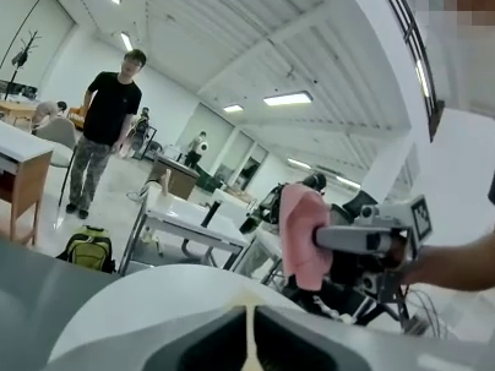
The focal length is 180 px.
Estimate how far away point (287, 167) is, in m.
5.499
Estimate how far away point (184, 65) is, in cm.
379.7
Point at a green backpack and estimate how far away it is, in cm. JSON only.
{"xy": [91, 249], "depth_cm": 97.0}
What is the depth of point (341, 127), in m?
2.959
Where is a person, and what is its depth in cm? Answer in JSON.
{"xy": [107, 136], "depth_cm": 140.6}
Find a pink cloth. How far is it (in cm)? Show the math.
Pixel: (304, 239)
Edge pixels: (302, 184), (308, 291)
Apparent size = sqrt((308 - 302)^2 + (291 - 184)^2) = 107 px
True size: about 12.6 cm
Depth = focal length * true size / apparent size = 180 * 12.6 / 107 = 21.2 cm
